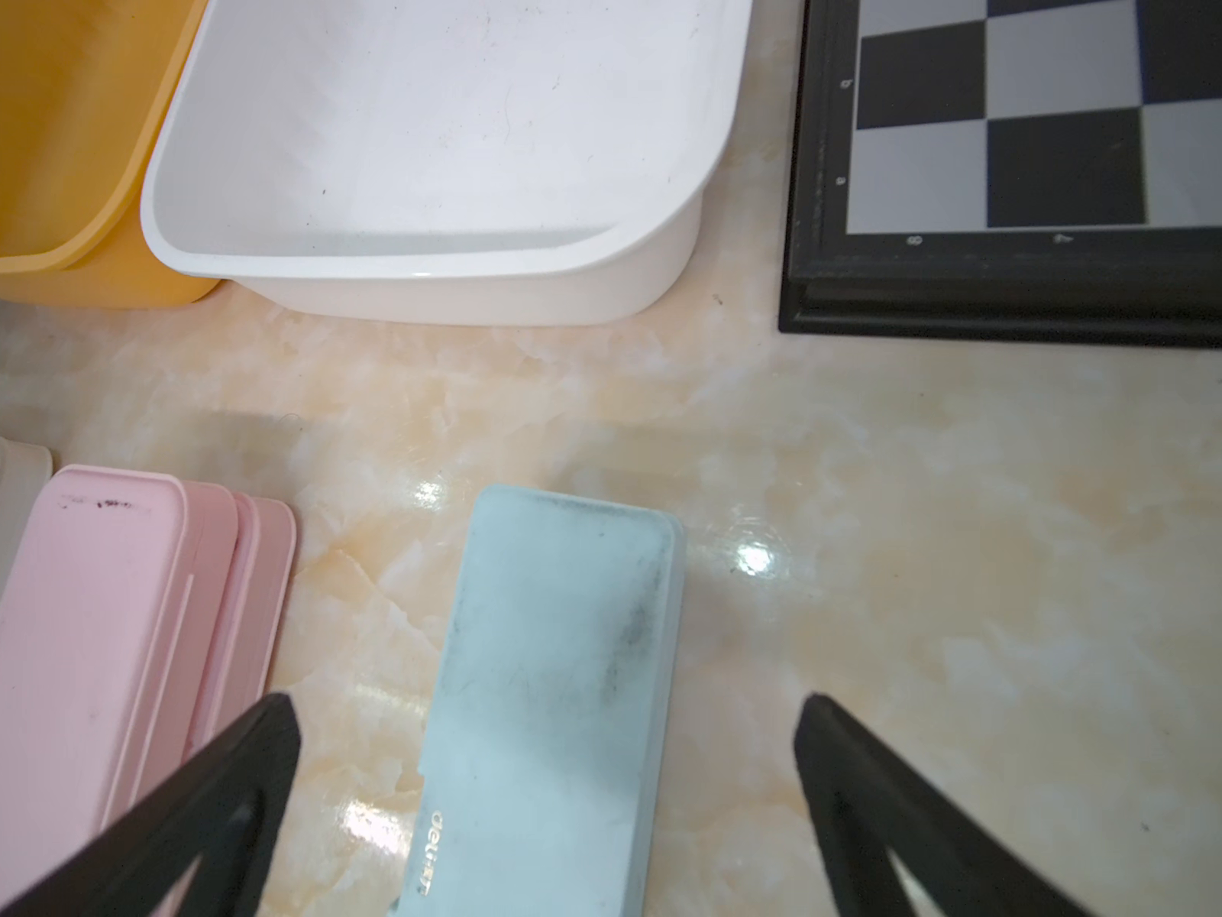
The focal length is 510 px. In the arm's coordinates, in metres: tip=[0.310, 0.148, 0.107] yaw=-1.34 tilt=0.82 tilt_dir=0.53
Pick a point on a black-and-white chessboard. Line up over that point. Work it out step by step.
Black-and-white chessboard: at (1036, 160)
Where the gripper would land: (603, 699)
Error right in the picture ≈ 0.130 m
Error up in the picture ≈ 0.140 m
Picture right, in the arm's axes = (cos(yaw), sin(yaw)) = (cos(-1.34), sin(-1.34)) = (0.229, -0.973)
Picture up, in the arm's axes = (-sin(yaw), cos(yaw)) = (0.973, 0.229)
Move = error right · picture right + error up · picture up = 0.130 · (0.229, -0.973) + 0.140 · (0.973, 0.229) = (0.166, -0.094) m
Target = tip + move = (0.310, 0.148) + (0.166, -0.094) = (0.476, 0.054) m
Length of the move = √(0.166² + (-0.094)²) = 0.191 m
Lined up to begin with (within 0.02 m)? 0.191 ≥ 0.02, so no
